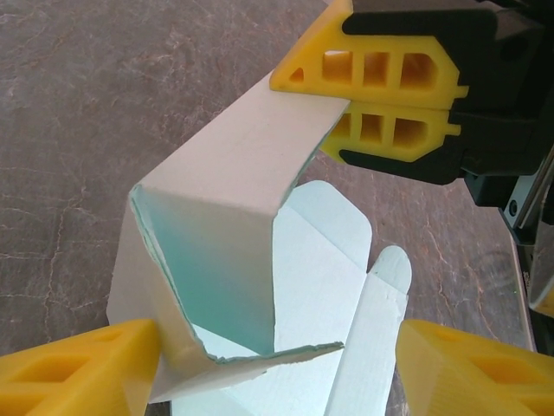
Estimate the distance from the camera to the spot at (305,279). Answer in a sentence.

The camera is separated from the spot at (305,279) by 25.0 centimetres.

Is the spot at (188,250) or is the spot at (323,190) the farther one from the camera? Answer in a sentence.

Comparing the spot at (188,250) with the spot at (323,190), the object at greater depth is the spot at (323,190).

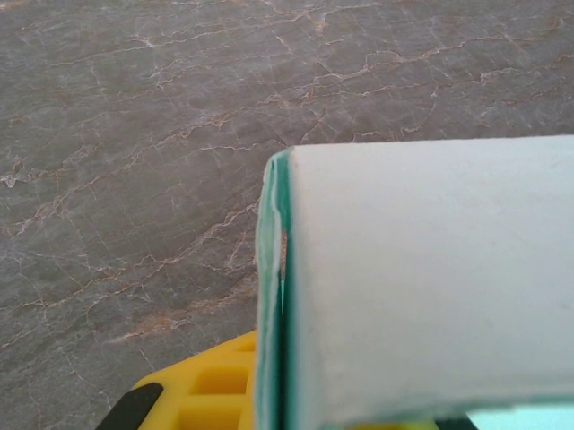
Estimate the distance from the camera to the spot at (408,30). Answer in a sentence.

The camera is separated from the spot at (408,30) by 29.8 centimetres.

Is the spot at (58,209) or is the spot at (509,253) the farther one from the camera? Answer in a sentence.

Comparing the spot at (58,209) with the spot at (509,253), the object at greater depth is the spot at (58,209).

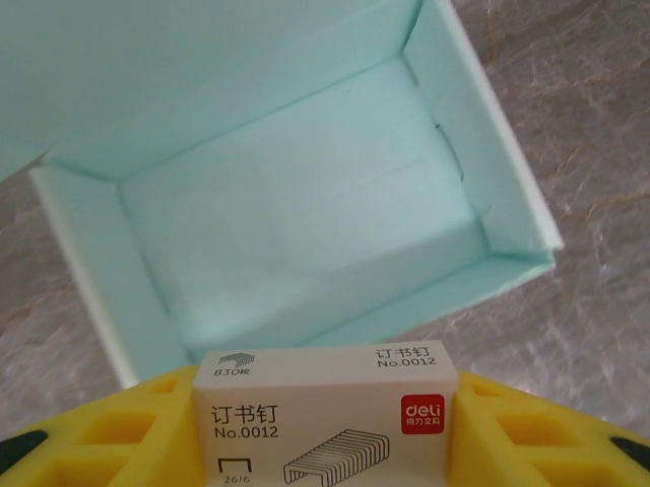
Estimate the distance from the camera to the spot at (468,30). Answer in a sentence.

The camera is separated from the spot at (468,30) by 17.8 centimetres.

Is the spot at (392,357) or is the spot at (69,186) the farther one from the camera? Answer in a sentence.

Comparing the spot at (392,357) with the spot at (69,186), the object at greater depth is the spot at (69,186).

